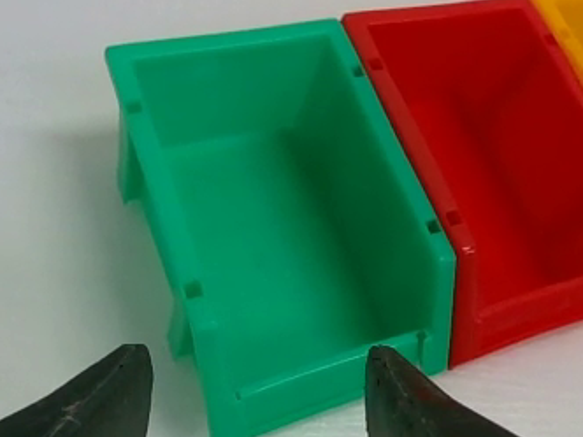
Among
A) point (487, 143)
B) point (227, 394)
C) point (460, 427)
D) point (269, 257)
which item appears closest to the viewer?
point (460, 427)

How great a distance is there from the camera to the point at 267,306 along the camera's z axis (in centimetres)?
35.2

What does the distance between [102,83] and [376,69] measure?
16.0 centimetres

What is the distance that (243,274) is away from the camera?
1.173 ft

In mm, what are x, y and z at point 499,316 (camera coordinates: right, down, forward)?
(100, 48, 328)

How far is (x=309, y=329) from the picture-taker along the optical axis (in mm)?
351

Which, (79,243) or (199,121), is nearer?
(79,243)

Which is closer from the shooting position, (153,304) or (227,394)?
(227,394)

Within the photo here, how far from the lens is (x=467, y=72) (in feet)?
1.383

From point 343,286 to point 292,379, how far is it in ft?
0.280

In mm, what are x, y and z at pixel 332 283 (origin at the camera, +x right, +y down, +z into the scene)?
(22, 35, 366)

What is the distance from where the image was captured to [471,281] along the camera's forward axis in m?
0.308

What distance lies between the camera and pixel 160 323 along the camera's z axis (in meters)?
0.336

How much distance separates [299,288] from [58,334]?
4.84 inches

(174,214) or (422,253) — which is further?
(422,253)

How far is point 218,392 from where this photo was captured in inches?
10.84

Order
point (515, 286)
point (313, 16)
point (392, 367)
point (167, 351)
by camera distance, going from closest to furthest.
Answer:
1. point (392, 367)
2. point (167, 351)
3. point (515, 286)
4. point (313, 16)

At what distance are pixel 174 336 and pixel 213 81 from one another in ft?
0.416

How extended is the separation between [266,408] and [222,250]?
9.9 centimetres

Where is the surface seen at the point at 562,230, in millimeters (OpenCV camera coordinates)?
(153, 7, 388)

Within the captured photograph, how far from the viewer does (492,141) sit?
1.404 feet

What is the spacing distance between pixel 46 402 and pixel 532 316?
0.926ft

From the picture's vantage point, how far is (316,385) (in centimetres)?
29.8
